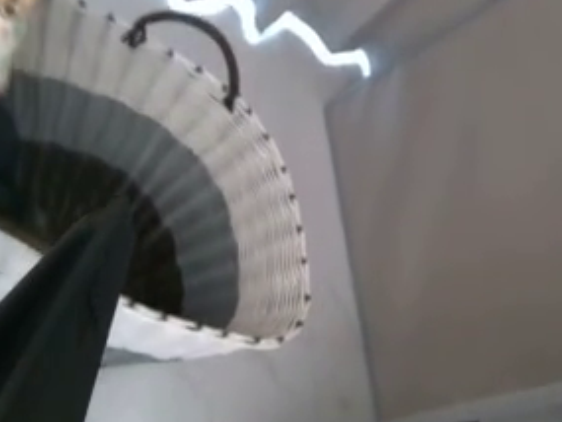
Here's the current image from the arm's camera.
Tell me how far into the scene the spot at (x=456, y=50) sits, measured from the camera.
Close to 1.38m.
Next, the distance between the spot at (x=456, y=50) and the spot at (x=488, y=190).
They're about 0.34m apart.
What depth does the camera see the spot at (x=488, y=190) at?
That's 1.25m.
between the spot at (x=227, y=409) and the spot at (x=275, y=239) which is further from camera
The spot at (x=227, y=409) is farther.
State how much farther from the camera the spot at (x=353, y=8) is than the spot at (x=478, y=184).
0.31m more distance.
